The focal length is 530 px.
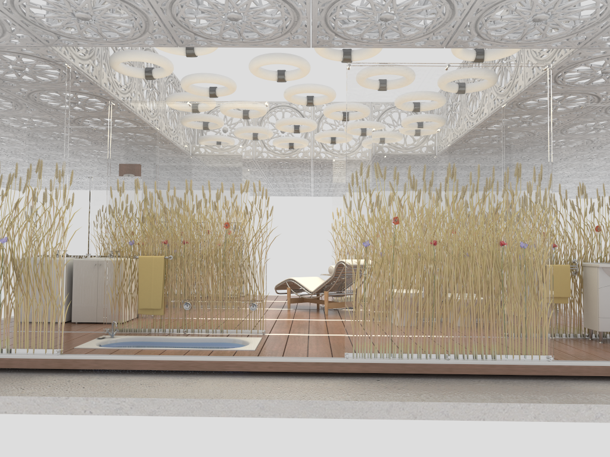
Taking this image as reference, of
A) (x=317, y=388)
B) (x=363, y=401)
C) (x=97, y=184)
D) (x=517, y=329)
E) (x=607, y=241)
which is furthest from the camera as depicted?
(x=97, y=184)

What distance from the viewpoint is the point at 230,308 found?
5.86 m

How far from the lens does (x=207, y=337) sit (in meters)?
5.59

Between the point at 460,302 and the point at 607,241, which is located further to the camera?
the point at 607,241

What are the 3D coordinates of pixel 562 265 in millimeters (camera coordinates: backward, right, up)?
(-5721, 2784, -403)

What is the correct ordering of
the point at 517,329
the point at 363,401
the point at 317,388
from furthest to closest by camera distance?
the point at 517,329, the point at 317,388, the point at 363,401

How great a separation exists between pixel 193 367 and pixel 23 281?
1.68 meters

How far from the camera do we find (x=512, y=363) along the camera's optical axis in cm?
457

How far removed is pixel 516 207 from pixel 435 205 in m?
0.70

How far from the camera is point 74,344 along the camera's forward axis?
5.13m

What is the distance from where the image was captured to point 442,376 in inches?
184

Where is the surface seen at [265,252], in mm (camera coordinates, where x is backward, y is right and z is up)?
(-5873, -434, -262)

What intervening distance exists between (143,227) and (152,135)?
40.8 inches

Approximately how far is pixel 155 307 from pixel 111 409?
193cm

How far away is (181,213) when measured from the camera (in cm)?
590

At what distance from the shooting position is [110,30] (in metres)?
4.48

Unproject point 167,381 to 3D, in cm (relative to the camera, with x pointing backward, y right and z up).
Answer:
(-440, -115, -128)

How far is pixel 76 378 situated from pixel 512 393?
3593 mm

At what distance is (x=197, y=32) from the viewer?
4507 millimetres

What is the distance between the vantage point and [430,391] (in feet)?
13.7

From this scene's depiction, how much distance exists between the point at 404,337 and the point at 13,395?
3126 mm

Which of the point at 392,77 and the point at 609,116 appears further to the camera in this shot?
the point at 609,116

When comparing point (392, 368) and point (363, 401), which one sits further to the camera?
point (392, 368)
